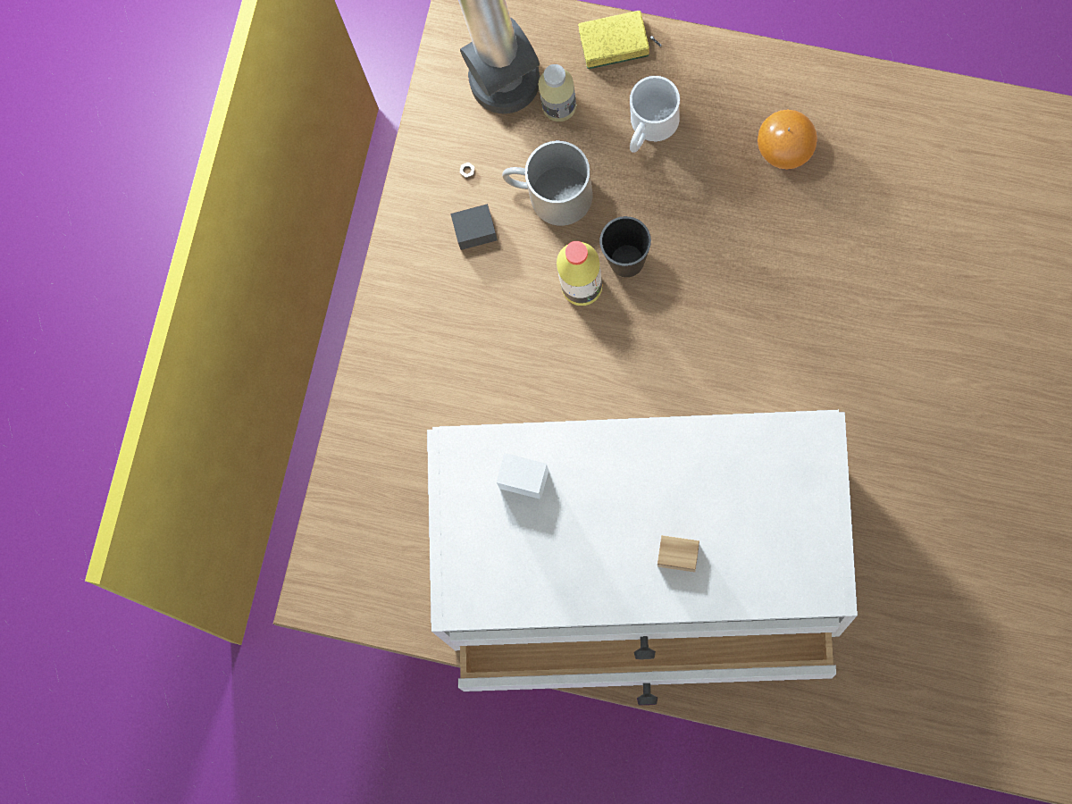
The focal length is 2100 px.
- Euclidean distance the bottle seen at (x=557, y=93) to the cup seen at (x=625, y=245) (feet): 0.8
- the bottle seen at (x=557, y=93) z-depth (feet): 9.7
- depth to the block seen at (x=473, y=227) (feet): 9.8
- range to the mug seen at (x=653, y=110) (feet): 10.0
